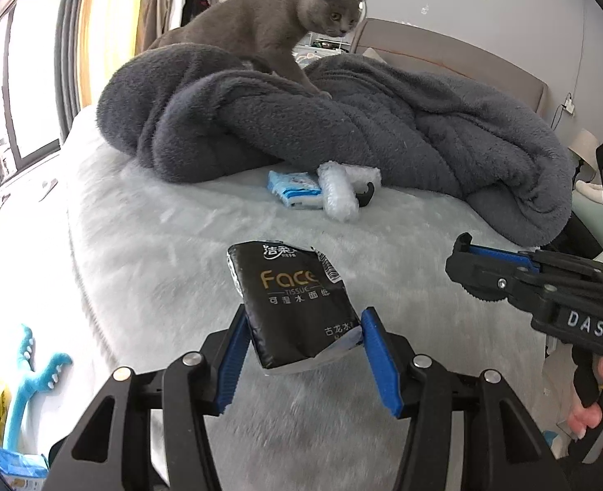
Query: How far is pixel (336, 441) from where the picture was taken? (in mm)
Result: ~104 mm.
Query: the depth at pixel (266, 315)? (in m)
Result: ~0.103 m.
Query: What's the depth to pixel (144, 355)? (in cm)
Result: ~12.8 cm.
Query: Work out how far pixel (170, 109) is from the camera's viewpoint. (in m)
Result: ~0.206 m.
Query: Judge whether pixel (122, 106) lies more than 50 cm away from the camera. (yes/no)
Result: No.
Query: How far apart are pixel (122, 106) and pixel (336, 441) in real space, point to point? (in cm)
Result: ~37.9 cm.
